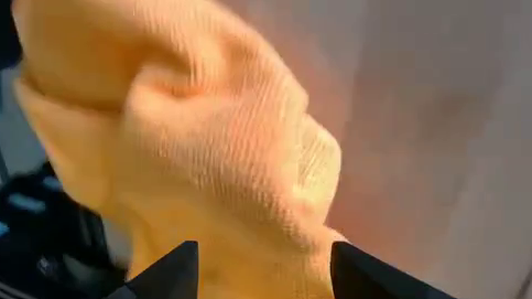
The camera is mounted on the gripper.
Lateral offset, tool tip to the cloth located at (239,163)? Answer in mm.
11 mm left
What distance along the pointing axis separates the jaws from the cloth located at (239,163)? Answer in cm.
1.5 cm
